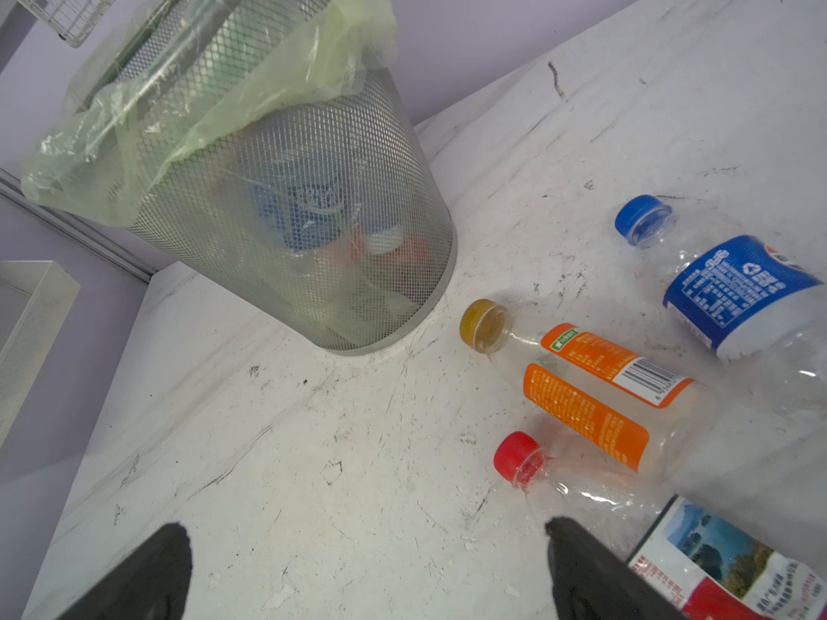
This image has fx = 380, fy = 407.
Q: Would moving the gripper ahead by 5 cm leave its fingertips short of the bottle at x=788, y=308? Format: JSON
A: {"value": true}
Q: Say right or left: where are the gripper jaws relative to the barcode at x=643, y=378 in the photo? Format: JSON
A: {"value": "left"}
Q: Say right or left: where are the gripper jaws relative to the bottle in the photo? Format: JSON
A: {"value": "left"}
Q: Quick check: if the gripper pushes 5 cm straight ahead, do the fingertips go beyond the barcode? Format: JSON
A: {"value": false}
